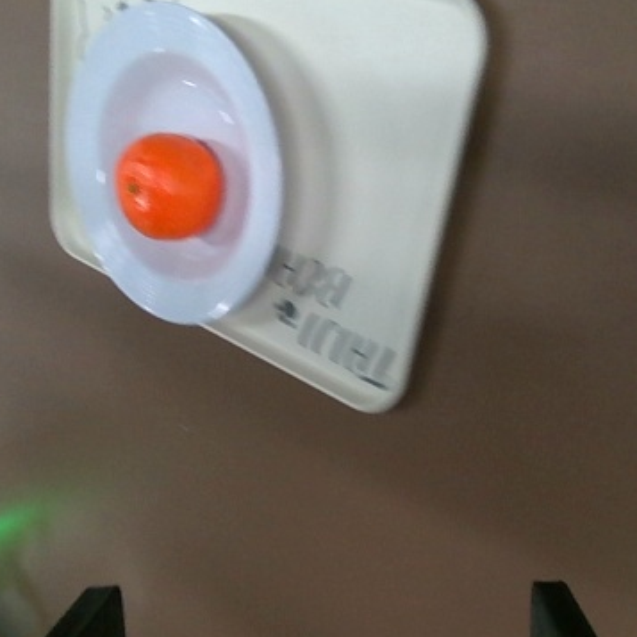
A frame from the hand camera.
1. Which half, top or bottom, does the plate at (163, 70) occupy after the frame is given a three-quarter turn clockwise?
Bottom.
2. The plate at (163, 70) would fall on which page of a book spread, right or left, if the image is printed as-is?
Left.
